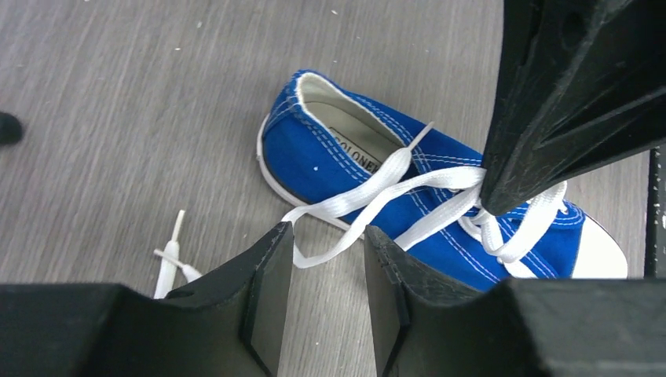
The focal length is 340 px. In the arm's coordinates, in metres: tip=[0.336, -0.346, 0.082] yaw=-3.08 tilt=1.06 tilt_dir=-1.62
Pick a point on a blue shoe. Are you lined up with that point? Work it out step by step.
Blue shoe: at (329, 173)
Where the gripper would land, going straight down: (307, 237)
Gap right in the image ≈ 0.004 m
Gap up in the image ≈ 0.029 m
Image right, in the arm's axes = (cos(yaw), sin(yaw)) = (cos(-3.08), sin(-3.08)) = (-0.998, -0.062)
Image up, in the arm's axes = (-sin(yaw), cos(yaw)) = (0.062, -0.998)
Move = gap right × image right + gap up × image up = 0.004 × (-0.998, -0.062) + 0.029 × (0.062, -0.998) = (-0.002, -0.029) m
Goal = tip + move = (0.336, -0.346) + (-0.002, -0.029) = (0.334, -0.375) m
Distance to move = √((-0.002)² + (-0.029)²) = 0.029 m
Lined up (within 0.02 m)? 0.029 ≥ 0.02, so no
